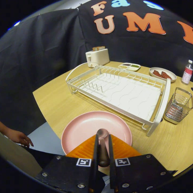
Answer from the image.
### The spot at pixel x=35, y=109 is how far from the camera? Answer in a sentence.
It's 103.9 centimetres away.

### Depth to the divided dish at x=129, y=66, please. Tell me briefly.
Maybe 60.7 centimetres.

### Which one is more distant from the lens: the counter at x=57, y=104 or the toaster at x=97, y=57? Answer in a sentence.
The toaster is deeper.

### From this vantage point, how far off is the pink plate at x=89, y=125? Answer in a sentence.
It's 26.2 centimetres away.

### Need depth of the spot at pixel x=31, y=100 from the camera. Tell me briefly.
Estimated at 94.5 centimetres.

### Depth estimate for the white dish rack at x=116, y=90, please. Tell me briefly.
38.8 centimetres.

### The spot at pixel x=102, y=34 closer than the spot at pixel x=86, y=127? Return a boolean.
False

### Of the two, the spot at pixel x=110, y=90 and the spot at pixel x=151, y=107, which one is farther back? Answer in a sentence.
The spot at pixel x=110, y=90 is the more distant one.

